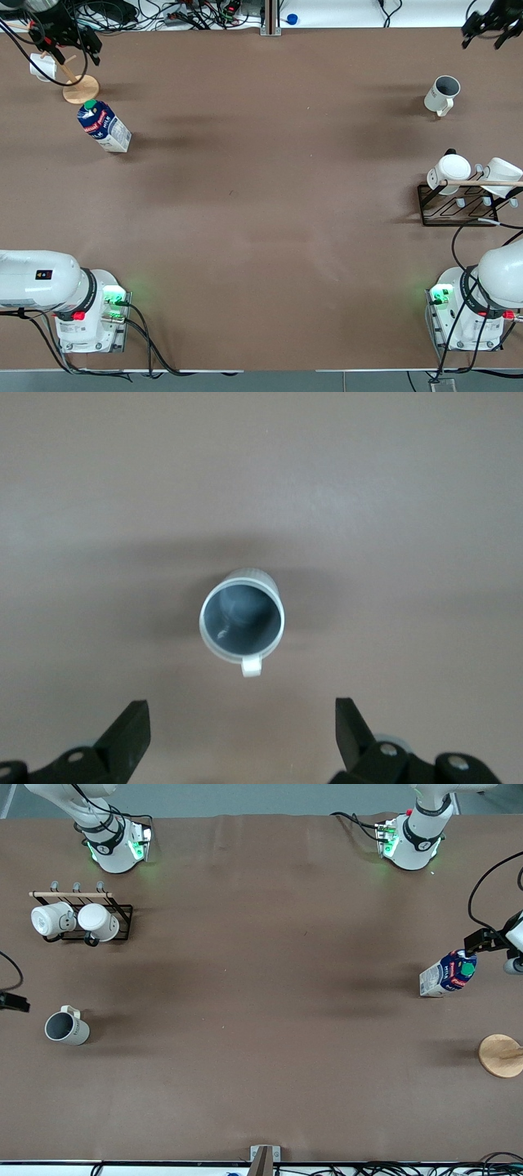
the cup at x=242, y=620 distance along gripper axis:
9.4in
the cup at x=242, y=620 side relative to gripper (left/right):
Left
